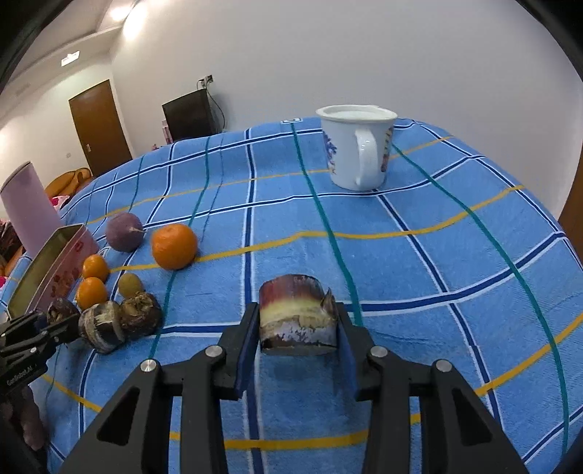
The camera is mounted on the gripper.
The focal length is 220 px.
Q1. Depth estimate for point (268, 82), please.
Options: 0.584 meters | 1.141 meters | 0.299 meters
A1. 1.141 meters

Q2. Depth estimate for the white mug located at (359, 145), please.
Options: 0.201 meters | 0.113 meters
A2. 0.201 meters

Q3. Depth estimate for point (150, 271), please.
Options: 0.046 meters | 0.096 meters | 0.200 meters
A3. 0.200 meters

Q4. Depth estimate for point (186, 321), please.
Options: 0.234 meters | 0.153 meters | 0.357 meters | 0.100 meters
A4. 0.153 meters

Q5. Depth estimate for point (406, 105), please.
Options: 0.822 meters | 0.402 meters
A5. 0.822 meters

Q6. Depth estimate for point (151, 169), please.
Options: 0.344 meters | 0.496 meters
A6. 0.344 meters

